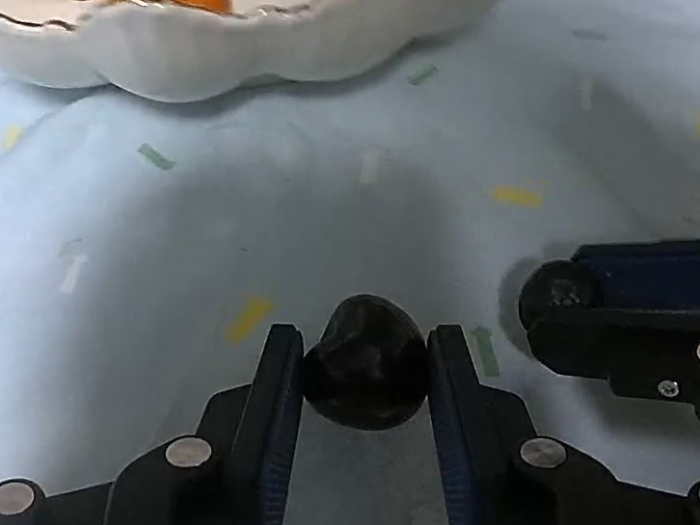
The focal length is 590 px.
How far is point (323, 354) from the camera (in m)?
0.115
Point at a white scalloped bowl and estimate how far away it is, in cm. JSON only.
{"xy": [218, 63], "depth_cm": 15.6}
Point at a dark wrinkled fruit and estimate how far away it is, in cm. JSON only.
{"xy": [367, 385], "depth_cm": 11.2}
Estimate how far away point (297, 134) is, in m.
0.196
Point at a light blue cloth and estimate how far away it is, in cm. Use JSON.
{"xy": [35, 260], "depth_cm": 15.7}
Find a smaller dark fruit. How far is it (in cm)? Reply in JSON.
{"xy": [557, 286], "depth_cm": 14.0}
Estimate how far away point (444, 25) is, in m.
0.195
